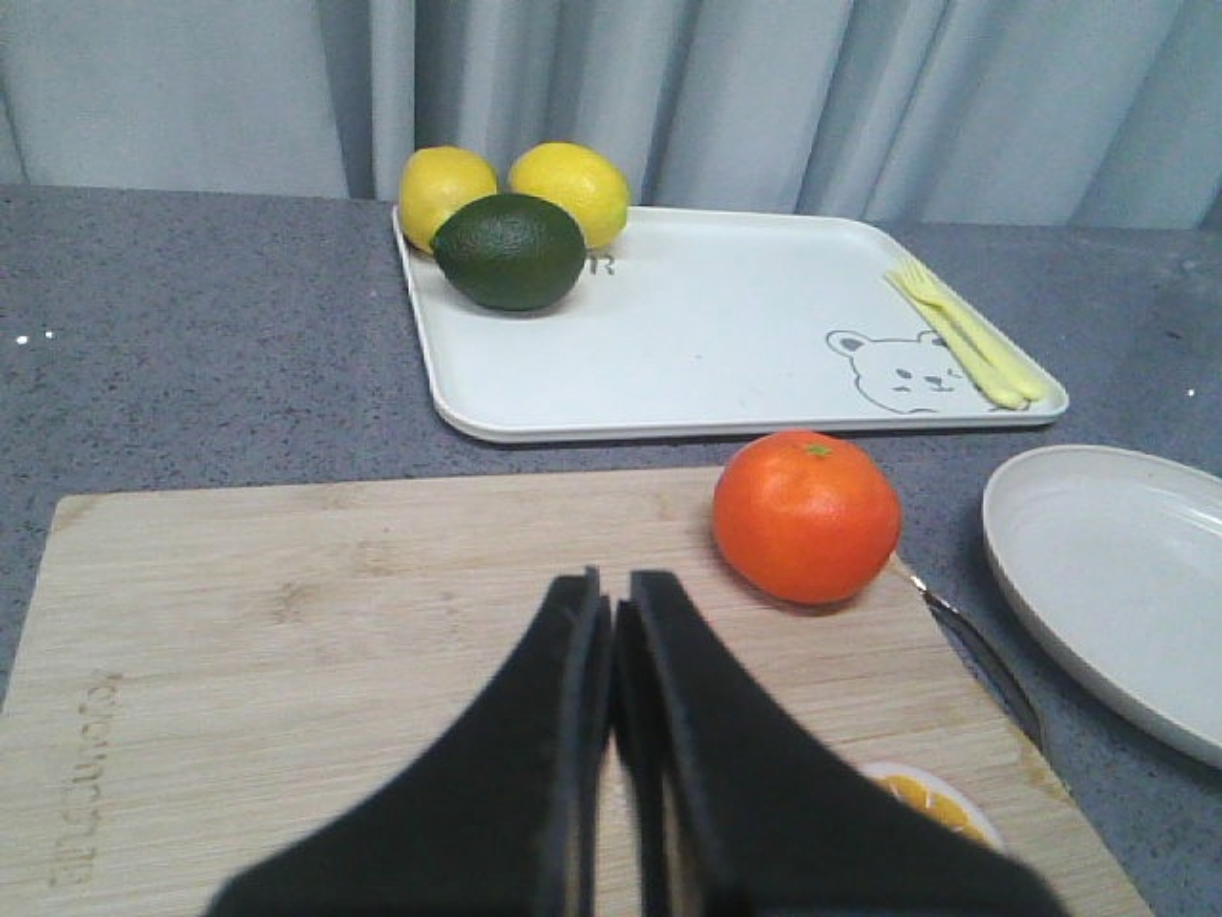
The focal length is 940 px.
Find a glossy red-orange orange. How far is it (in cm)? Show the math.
Location: (808, 516)
Opposite edges: (721, 474), (887, 557)
Span in the image = sqrt((887 - 721)^2 + (557 - 474)^2) = 186 px
Physical span ≈ 6.9 cm
Depth = focal length * physical span / span in the image = 940 * 6.9 / 186 = 34.9 cm
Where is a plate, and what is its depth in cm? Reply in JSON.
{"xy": [1100, 533], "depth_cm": 47.1}
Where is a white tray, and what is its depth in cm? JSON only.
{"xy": [718, 323], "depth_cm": 57.7}
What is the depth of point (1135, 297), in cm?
75.8
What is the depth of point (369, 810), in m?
0.065
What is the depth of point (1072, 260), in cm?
79.6
